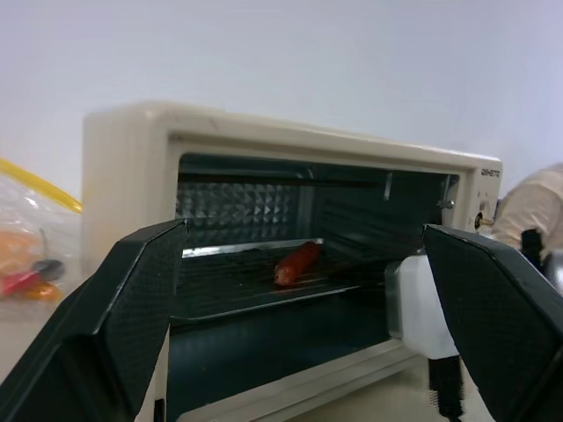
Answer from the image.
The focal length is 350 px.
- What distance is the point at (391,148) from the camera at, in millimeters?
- 228 millimeters
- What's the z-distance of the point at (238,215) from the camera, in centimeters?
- 48.3 centimeters
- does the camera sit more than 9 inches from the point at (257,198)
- yes
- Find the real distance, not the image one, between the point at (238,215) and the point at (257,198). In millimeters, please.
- 36 millimeters
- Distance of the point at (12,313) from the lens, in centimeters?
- 32.3 centimeters
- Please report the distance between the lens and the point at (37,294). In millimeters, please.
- 354 millimeters
